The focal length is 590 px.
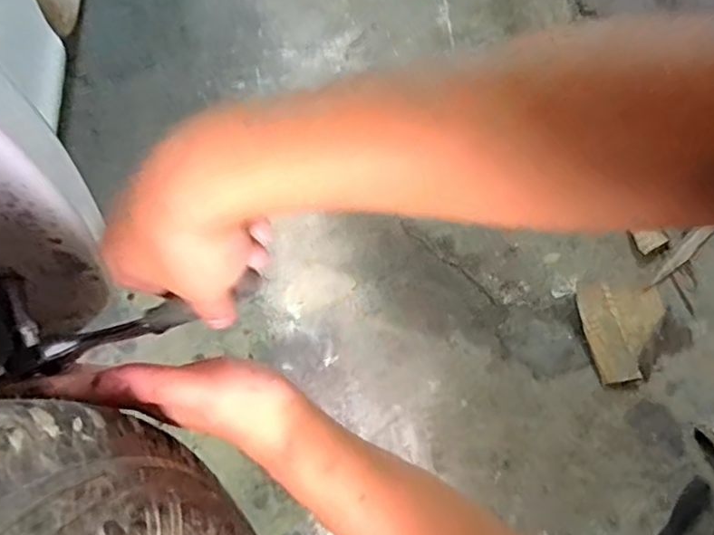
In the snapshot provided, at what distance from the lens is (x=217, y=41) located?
1162 millimetres

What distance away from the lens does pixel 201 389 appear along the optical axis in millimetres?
354

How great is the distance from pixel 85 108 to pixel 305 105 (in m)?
0.973

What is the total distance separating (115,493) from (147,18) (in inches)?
44.02

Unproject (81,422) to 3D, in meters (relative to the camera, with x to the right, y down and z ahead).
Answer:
(-0.131, 0.076, 0.312)

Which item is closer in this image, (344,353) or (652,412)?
(652,412)

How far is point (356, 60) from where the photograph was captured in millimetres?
1071

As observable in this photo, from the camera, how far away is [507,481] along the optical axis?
0.663 meters

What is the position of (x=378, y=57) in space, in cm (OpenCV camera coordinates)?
(4.5, -37.9, 106.9)

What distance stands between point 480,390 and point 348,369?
0.173 meters

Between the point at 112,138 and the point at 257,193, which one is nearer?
the point at 257,193

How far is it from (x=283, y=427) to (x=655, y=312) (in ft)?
1.849

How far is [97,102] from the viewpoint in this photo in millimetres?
1087

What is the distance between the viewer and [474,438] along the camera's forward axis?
27.30 inches

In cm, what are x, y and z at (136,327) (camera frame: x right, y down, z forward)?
(-12.9, 3.6, 37.9)

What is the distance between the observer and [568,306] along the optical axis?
75.9 cm

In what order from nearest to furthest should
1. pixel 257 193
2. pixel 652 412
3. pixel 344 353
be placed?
pixel 257 193 → pixel 652 412 → pixel 344 353

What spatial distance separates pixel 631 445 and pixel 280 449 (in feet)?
1.576

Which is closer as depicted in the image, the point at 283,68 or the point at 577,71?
the point at 577,71

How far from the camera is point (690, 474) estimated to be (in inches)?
24.54

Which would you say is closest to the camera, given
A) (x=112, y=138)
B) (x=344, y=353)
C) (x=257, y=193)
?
(x=257, y=193)

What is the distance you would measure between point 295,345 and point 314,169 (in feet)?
1.906

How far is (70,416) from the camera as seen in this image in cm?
30.6
